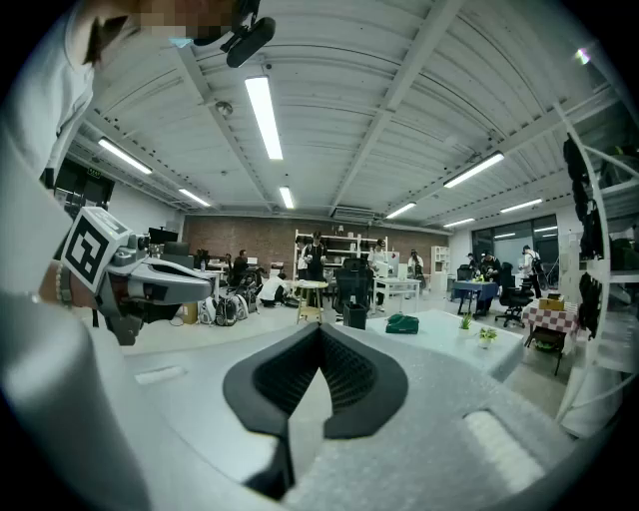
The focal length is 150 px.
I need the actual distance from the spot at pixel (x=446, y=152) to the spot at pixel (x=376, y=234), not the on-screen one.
3.14 m.
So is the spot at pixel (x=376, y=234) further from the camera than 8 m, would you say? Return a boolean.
False
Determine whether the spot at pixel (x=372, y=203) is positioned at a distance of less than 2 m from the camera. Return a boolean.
False
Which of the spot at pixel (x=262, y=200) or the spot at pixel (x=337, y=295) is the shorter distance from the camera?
The spot at pixel (x=337, y=295).
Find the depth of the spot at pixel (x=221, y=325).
1.89 m.
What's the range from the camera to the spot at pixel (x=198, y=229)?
4.53 m.
